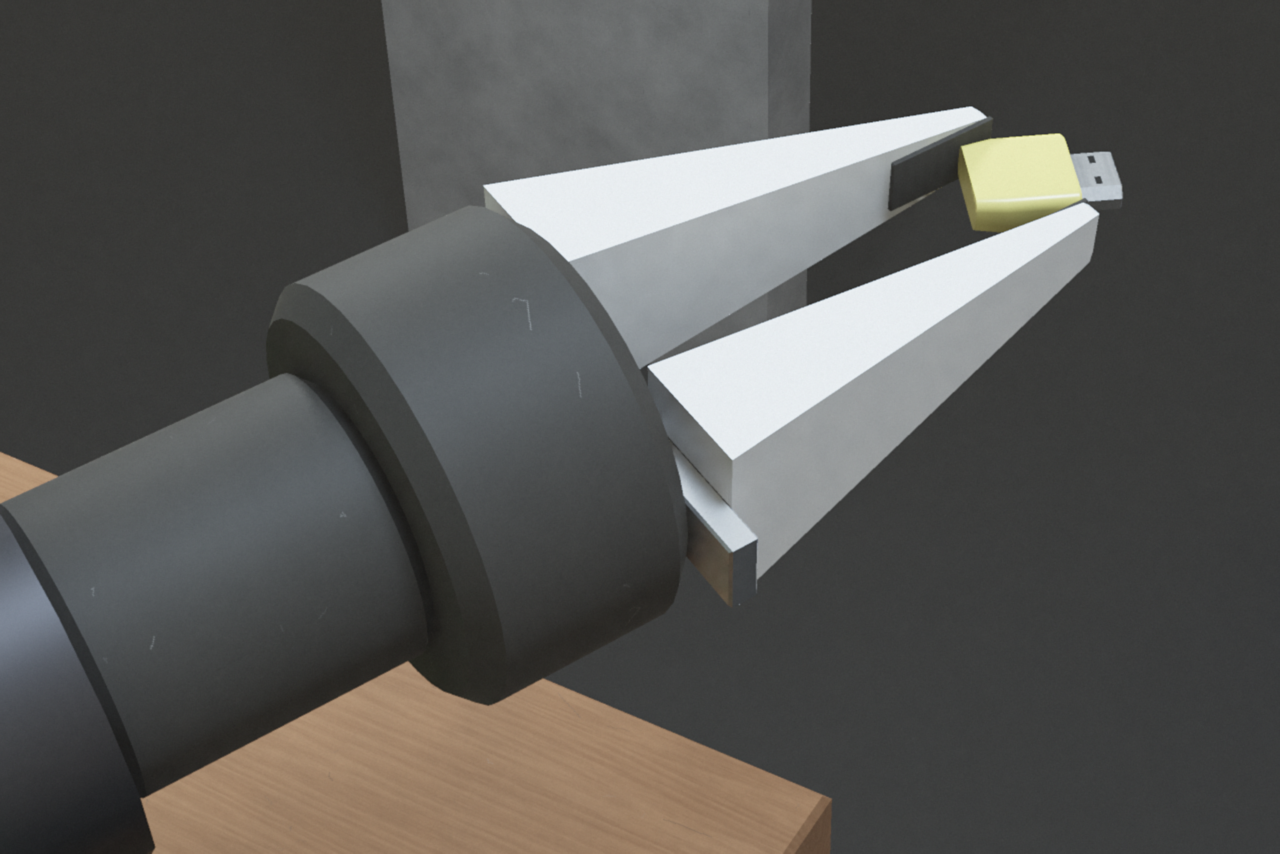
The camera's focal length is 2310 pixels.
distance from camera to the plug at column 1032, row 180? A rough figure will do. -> 45 centimeters
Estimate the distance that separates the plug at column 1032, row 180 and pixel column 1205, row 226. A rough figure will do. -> 154 centimeters
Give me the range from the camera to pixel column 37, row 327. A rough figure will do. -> 189 centimeters
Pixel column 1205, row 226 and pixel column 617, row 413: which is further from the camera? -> Pixel column 1205, row 226
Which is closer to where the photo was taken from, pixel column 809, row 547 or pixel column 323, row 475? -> Pixel column 323, row 475
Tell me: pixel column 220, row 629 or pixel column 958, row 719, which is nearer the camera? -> Pixel column 220, row 629
